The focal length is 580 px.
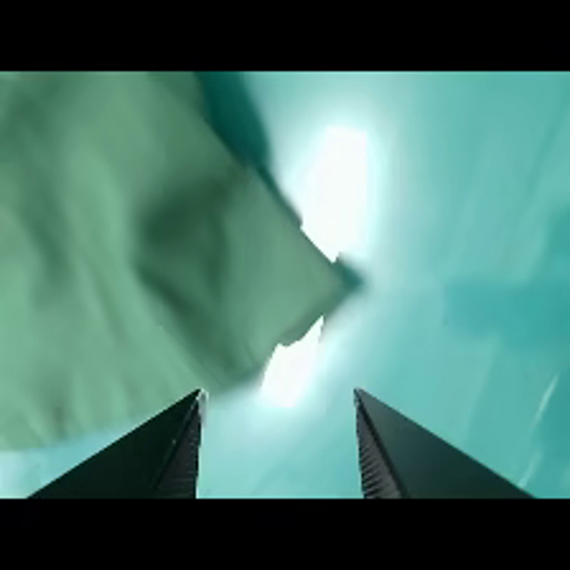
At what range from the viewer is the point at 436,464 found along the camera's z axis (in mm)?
116

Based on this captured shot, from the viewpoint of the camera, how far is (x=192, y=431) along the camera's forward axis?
151mm

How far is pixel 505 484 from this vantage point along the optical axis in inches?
4.27

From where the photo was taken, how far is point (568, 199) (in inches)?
10.73

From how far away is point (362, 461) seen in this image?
0.156 m

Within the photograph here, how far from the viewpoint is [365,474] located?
154 millimetres

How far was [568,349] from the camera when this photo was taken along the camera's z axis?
275 mm
